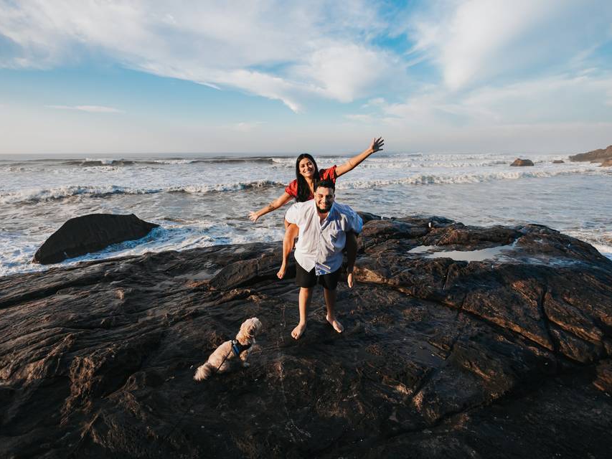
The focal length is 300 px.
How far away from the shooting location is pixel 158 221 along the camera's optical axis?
39.9 ft

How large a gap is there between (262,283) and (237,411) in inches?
105

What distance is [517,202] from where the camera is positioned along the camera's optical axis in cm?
1695

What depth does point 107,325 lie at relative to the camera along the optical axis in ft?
12.4

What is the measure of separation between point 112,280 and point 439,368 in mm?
5366

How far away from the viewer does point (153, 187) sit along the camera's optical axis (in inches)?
855

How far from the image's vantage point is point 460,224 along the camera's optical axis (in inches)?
300

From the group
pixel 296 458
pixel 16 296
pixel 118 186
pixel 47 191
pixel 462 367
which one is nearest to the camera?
pixel 296 458

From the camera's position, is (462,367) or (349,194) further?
(349,194)

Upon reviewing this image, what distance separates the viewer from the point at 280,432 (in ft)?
7.82

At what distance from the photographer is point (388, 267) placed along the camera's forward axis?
5114 mm

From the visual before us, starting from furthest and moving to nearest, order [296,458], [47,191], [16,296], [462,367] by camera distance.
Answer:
[47,191], [16,296], [462,367], [296,458]

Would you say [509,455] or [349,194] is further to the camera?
[349,194]

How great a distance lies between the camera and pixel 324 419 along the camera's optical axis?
251 centimetres

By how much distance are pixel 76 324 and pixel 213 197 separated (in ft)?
51.0

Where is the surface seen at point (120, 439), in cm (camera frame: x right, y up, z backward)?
(-140, -158, -224)

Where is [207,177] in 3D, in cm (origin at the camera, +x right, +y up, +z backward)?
(-913, 481, -2789)

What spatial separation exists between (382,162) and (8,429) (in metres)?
50.0

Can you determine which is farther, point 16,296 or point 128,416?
point 16,296

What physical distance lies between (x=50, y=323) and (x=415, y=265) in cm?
523

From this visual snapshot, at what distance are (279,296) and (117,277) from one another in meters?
3.16

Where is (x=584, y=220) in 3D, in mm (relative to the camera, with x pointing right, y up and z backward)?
(10803, 347, -12201)

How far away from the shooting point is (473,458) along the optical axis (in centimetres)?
222
